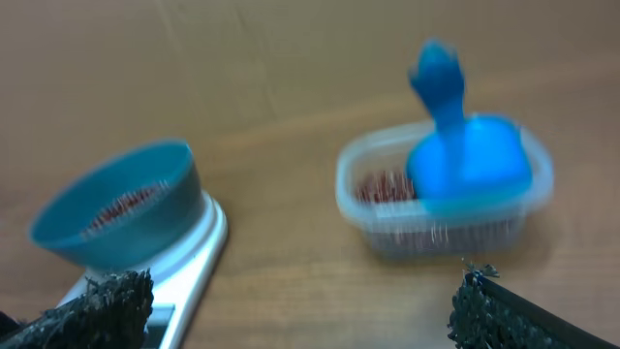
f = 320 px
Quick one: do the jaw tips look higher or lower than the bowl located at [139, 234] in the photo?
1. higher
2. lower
2
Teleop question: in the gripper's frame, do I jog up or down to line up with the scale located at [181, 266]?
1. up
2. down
2
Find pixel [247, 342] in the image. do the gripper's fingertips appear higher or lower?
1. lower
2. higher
2
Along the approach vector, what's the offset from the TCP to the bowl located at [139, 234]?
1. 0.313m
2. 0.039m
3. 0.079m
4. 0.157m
4
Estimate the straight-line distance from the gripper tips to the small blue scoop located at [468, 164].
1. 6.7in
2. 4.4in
1
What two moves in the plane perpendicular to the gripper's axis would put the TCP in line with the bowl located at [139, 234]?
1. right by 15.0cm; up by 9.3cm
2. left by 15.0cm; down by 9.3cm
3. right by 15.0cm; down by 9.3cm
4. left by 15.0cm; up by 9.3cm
2
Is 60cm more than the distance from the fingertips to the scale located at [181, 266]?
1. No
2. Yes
2
